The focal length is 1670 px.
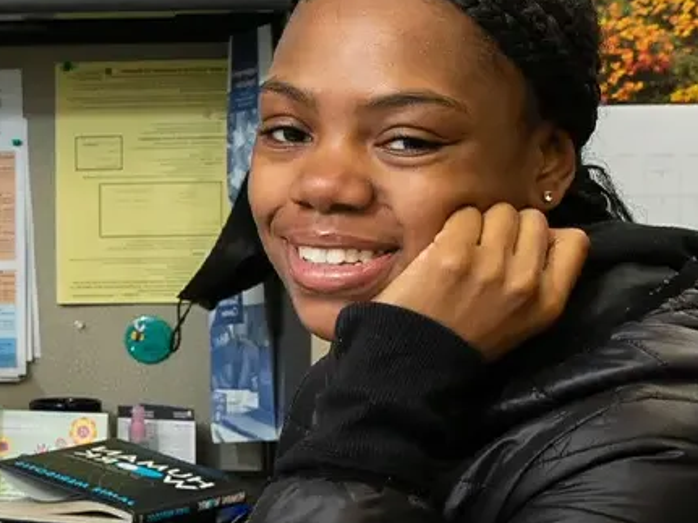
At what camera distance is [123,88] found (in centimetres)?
212

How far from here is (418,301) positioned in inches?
38.2

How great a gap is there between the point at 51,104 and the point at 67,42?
0.27ft

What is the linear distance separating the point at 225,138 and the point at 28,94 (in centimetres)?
26

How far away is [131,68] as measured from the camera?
212cm

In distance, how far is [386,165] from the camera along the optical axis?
1013 millimetres

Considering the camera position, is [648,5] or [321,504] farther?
[648,5]

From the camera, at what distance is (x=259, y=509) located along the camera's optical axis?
100 centimetres

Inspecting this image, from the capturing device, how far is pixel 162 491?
1742mm

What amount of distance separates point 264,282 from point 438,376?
3.51ft

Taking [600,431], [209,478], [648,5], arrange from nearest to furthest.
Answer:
[600,431] → [209,478] → [648,5]

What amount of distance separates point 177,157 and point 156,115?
2.4 inches

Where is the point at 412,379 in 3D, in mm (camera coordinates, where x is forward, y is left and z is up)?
(959, -35, -67)

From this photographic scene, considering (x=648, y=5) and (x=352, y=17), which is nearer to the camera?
(x=352, y=17)

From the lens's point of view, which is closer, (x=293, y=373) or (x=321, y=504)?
(x=321, y=504)

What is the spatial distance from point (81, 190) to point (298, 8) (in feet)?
3.64

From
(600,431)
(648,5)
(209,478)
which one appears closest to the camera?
(600,431)

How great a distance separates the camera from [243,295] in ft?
6.77

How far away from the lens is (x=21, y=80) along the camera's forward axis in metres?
2.12

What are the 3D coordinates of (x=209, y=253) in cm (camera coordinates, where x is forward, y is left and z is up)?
(206, 17, 1)

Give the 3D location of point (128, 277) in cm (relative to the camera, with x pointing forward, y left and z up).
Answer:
(214, 28, -2)

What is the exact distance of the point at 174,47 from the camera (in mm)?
2124

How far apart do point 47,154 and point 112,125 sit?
0.09 meters
